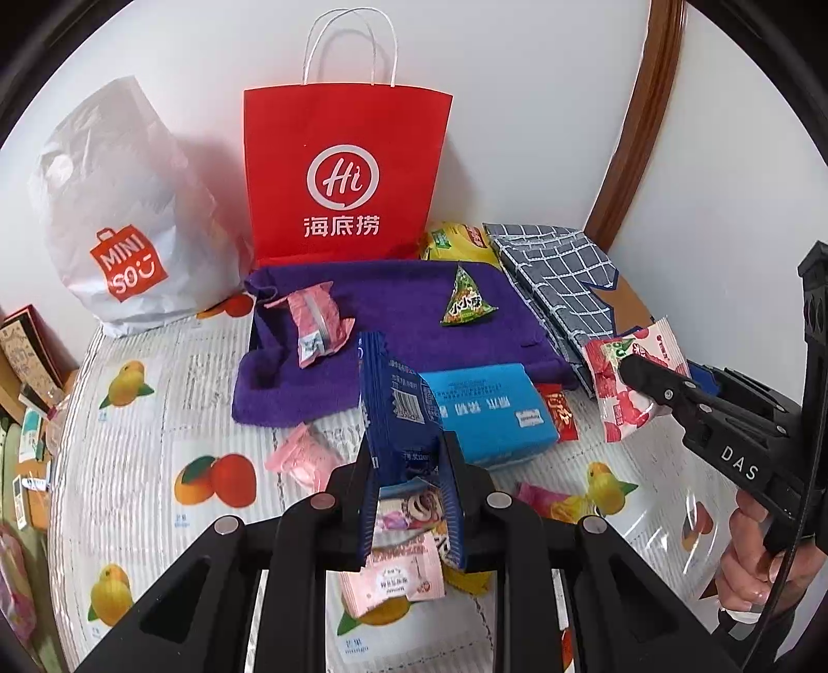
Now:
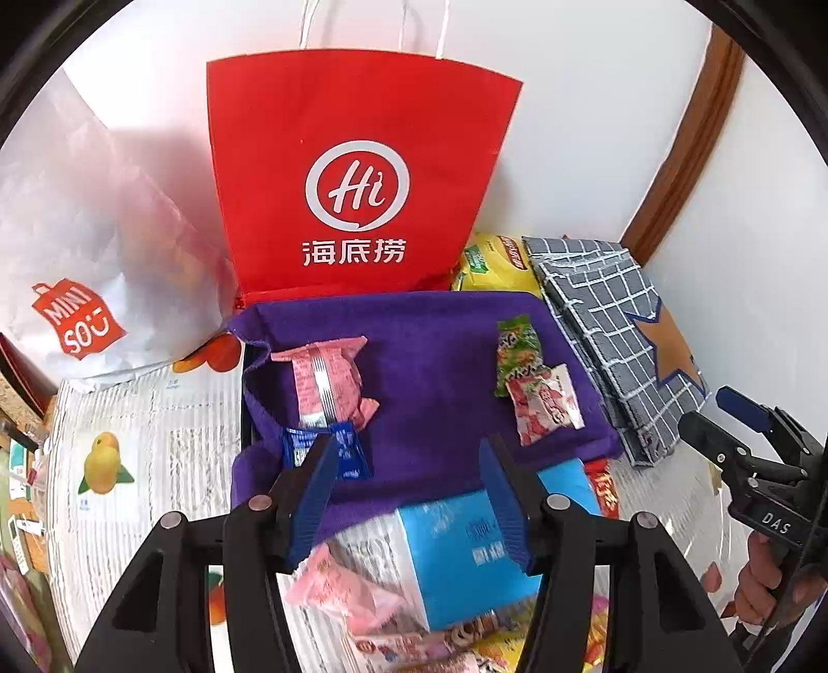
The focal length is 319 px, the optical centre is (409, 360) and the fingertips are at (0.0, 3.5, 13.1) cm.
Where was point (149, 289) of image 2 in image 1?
[191, 242]
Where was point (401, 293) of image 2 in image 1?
[378, 260]
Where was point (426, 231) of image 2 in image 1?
[393, 209]
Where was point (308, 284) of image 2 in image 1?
[308, 252]
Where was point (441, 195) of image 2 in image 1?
[402, 182]
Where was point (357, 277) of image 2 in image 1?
[344, 246]
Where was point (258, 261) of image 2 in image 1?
[272, 231]
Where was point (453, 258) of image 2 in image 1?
[416, 231]
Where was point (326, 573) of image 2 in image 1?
[302, 443]
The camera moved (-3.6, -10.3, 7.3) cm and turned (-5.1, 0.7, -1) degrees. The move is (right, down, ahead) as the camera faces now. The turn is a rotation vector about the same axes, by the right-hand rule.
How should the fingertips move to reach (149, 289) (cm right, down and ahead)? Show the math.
In image 1: (191, 242)
Lens distortion: too large to triangulate
Estimated depth ≈ 19.0 cm
Right of the camera ≈ -21.1 cm
Down from the camera ≈ -5.8 cm
Offset = (right, down, depth) − fingertips = (-21.1, -5.8, 19.0) − (0.0, 3.5, 13.1) = (-21.1, -9.3, 5.9) cm
Is that point where the fingertips would close? no
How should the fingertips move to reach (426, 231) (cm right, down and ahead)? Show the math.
In image 1: (393, 209)
Lens distortion: too large to triangulate
Estimated depth ≈ 27.6 cm
Right of the camera ≈ 1.6 cm
Down from the camera ≈ -11.9 cm
Offset = (right, down, depth) − fingertips = (1.6, -11.9, 27.6) − (0.0, 3.5, 13.1) = (1.6, -15.4, 14.5) cm
Is that point where the fingertips would close? no
